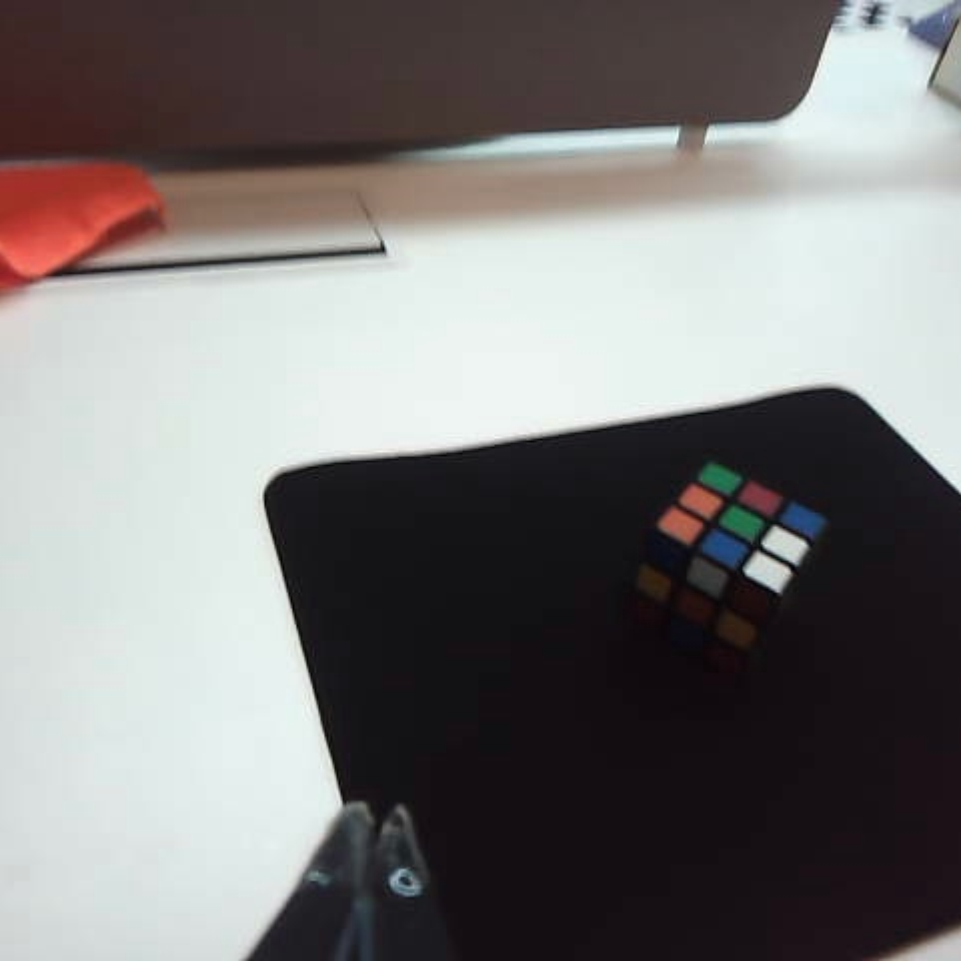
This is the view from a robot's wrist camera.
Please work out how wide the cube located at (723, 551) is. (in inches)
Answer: around 2.3 inches
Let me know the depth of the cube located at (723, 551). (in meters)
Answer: around 0.366 meters
